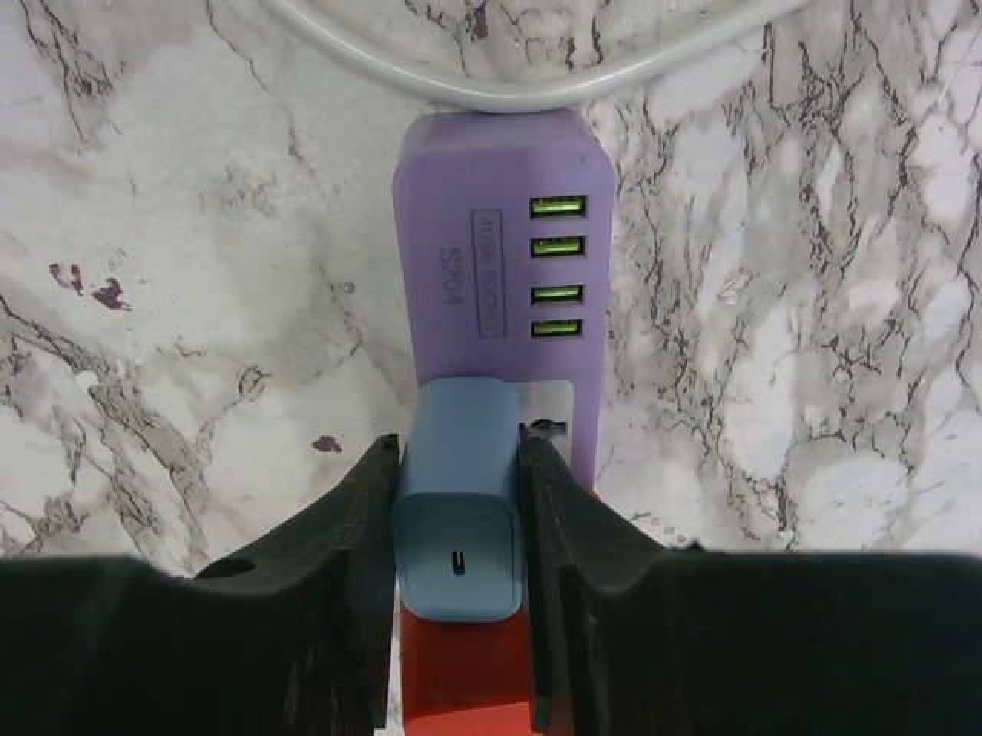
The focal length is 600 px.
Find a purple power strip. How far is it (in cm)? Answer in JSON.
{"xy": [471, 172], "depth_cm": 12.8}
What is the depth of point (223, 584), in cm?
6.4
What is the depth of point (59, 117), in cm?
14.5
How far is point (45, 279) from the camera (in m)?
0.17
